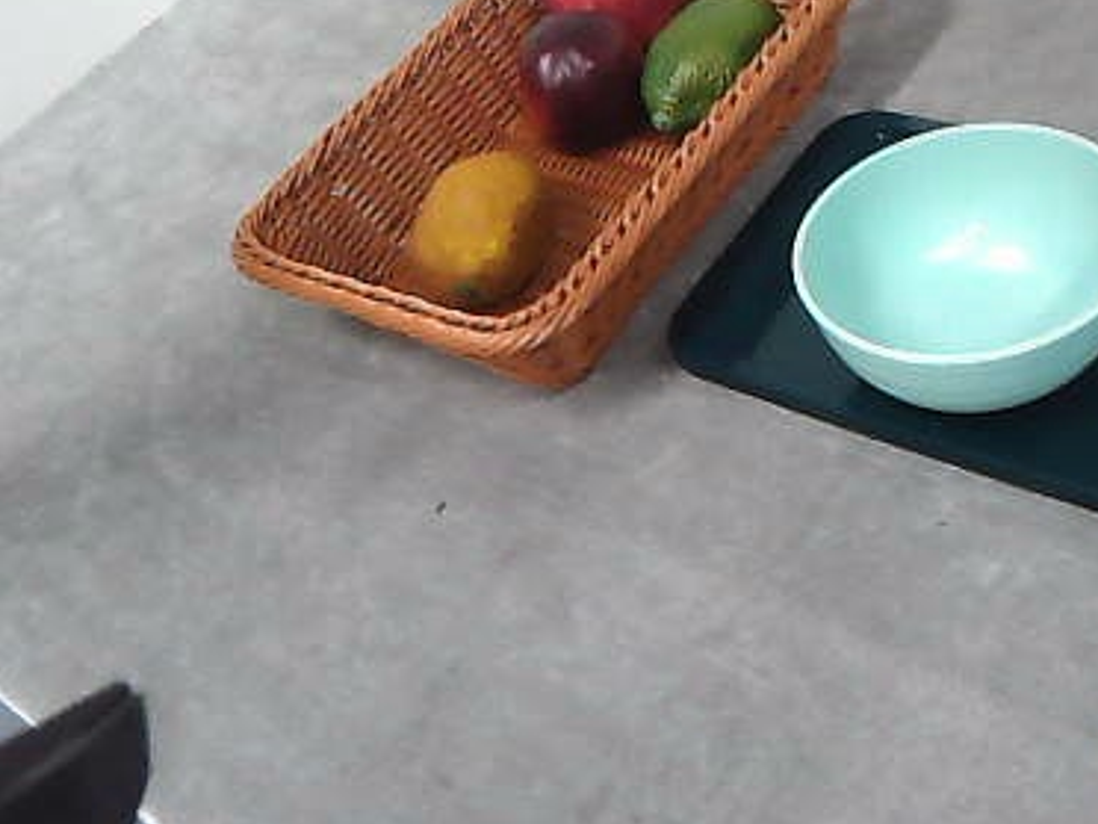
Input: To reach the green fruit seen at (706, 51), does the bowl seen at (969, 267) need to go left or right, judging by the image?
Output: left
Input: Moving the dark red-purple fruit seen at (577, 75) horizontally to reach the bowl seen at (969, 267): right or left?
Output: right
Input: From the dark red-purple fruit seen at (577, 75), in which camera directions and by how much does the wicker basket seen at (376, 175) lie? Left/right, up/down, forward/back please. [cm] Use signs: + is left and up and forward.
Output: [9.6, -4.0, 3.0]
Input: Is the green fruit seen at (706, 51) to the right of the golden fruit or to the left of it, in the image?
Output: right
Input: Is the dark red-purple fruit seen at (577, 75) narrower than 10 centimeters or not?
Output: yep
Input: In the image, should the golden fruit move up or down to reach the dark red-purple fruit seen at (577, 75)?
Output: up
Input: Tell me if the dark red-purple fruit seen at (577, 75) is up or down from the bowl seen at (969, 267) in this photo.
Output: up
